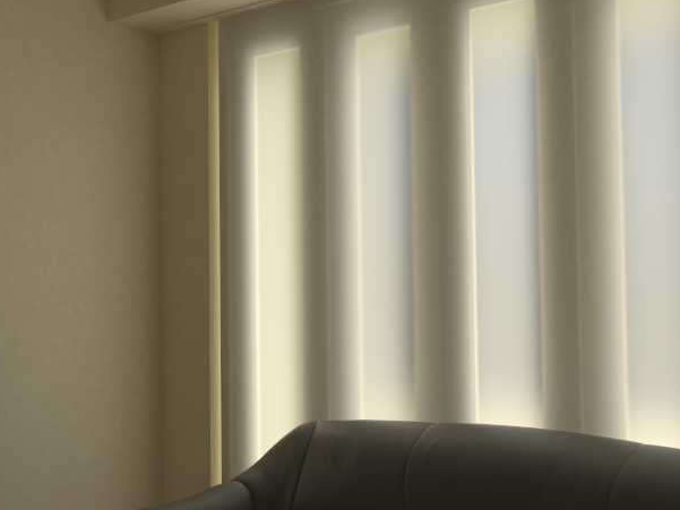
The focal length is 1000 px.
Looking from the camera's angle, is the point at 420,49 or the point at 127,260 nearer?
the point at 420,49

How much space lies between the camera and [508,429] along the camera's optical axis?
325 cm

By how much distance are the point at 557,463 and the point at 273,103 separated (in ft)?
6.60

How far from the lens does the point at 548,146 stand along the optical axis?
3435 mm

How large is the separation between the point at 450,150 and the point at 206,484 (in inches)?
76.2

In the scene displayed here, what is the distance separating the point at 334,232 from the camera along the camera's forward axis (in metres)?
4.04

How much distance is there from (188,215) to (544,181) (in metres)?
1.84

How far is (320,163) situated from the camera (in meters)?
4.09

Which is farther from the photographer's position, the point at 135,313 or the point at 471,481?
the point at 135,313

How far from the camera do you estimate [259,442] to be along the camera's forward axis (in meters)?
4.30

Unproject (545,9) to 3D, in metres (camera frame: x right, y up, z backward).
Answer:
(0.71, 0.84, -3.45)

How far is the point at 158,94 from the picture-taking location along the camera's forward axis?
4.78 metres

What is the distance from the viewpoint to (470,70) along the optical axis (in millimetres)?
3639

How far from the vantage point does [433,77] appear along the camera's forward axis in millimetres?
3740

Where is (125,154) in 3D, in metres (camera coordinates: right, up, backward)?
(-1.00, 0.47, -4.62)

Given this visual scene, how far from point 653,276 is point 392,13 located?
4.73 feet

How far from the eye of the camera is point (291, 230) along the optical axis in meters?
4.19

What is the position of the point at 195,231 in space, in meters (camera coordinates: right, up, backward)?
(-0.67, 0.11, -4.60)

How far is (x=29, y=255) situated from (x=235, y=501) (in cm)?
144

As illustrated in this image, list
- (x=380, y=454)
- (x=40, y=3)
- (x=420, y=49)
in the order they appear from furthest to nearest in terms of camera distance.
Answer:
(x=40, y=3)
(x=420, y=49)
(x=380, y=454)

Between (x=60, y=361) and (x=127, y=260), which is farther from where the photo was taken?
(x=127, y=260)

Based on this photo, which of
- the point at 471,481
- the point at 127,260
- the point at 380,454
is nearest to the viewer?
the point at 471,481

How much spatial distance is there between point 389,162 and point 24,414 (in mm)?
1857
